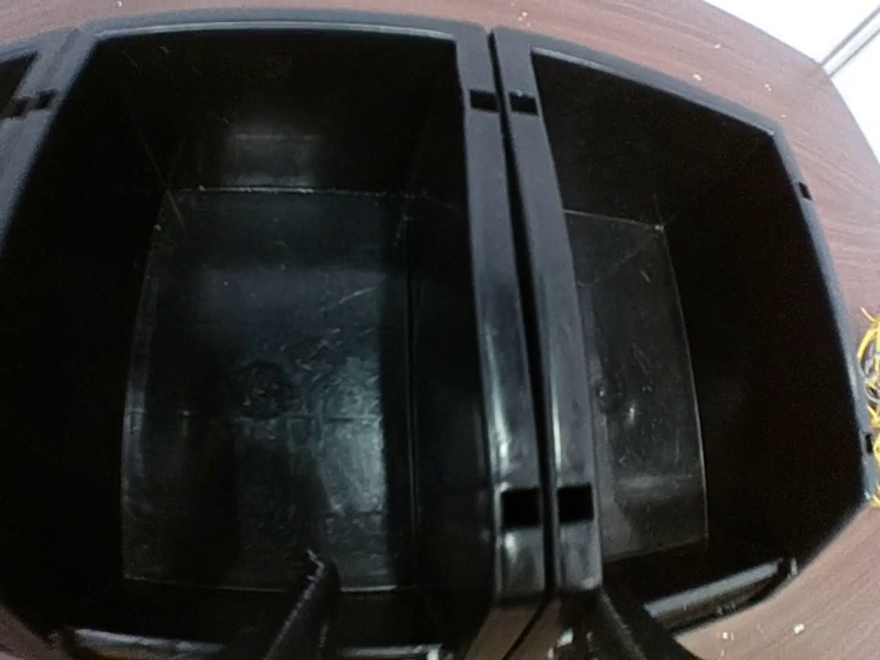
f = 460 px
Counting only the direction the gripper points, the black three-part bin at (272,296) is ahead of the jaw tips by 3.3 in.
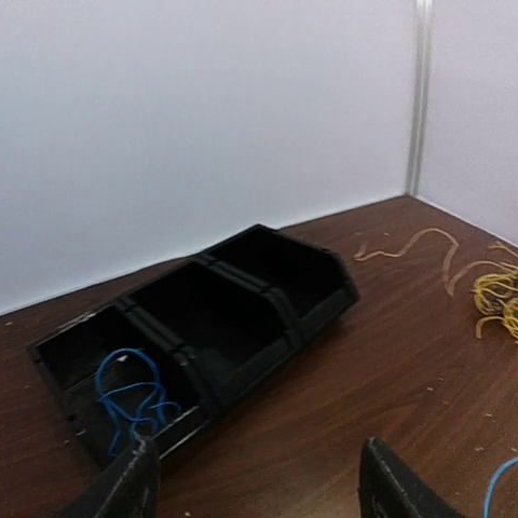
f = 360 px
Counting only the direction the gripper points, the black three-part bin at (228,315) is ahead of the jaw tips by 12.9 in.
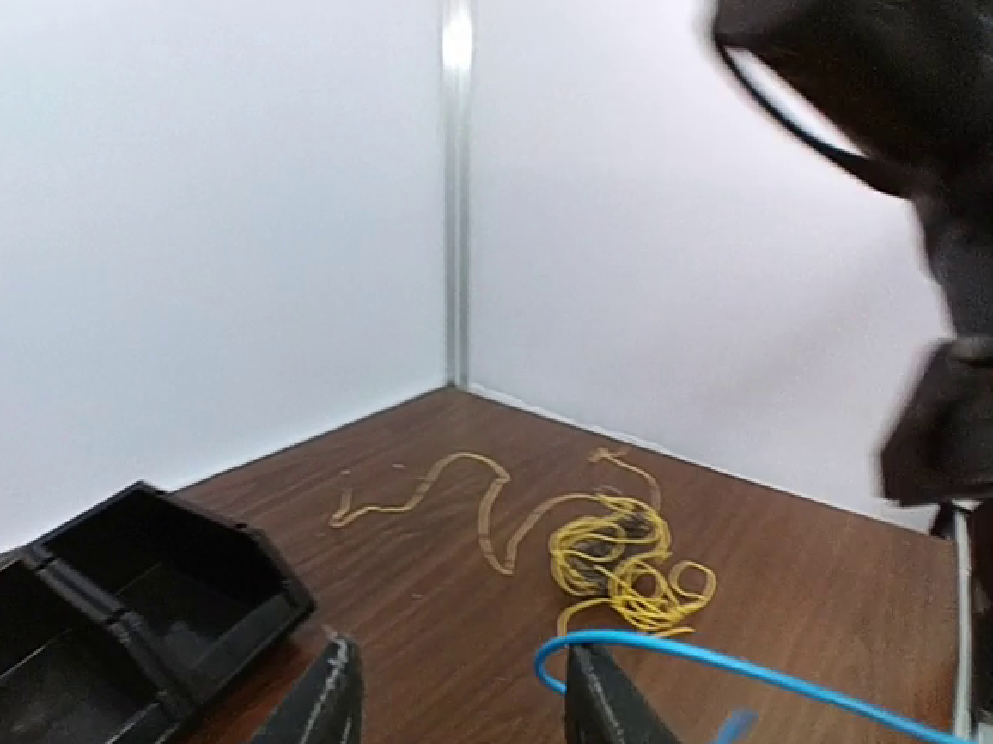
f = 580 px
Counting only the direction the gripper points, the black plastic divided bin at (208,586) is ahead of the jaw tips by 9.3 in.
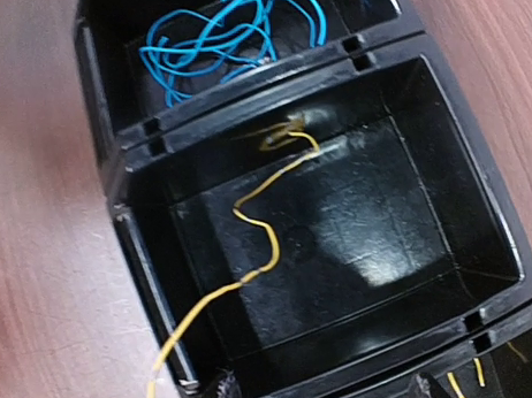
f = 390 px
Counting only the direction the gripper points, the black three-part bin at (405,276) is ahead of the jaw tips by 4.5 in.
